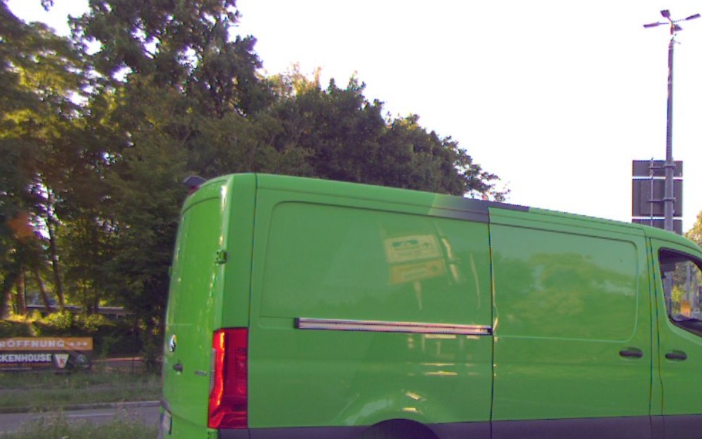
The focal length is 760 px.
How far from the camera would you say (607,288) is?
18.6 feet

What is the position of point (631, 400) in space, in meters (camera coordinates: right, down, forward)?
(2.19, 1.35, 5.62)

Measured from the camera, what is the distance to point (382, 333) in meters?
4.86

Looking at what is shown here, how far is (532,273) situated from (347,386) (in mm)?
1624

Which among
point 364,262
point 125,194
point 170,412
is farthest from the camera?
point 125,194

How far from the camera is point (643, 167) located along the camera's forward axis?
31.6 m

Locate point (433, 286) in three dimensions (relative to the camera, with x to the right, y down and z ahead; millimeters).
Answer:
(555, 428, 5102)

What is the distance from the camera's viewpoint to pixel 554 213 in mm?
5631

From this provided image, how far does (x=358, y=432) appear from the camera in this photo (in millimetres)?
4976

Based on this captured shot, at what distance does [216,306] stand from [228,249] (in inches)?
12.8

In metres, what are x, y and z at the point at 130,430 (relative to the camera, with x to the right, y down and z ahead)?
(-2.12, 1.97, 7.59)

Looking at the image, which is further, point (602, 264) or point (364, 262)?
point (602, 264)

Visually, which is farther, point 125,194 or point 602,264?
point 125,194

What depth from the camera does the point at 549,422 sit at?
5.23m

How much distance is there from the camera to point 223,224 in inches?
185

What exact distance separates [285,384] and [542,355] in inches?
76.2

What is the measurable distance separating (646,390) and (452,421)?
1.80m

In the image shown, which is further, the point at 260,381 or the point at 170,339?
the point at 170,339

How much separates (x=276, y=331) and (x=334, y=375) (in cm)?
44

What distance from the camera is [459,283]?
5.20 m

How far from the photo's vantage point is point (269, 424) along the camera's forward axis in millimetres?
4566

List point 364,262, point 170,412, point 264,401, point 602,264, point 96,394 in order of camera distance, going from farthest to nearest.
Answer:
point 96,394
point 602,264
point 170,412
point 364,262
point 264,401

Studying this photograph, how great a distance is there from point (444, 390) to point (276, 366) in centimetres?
116
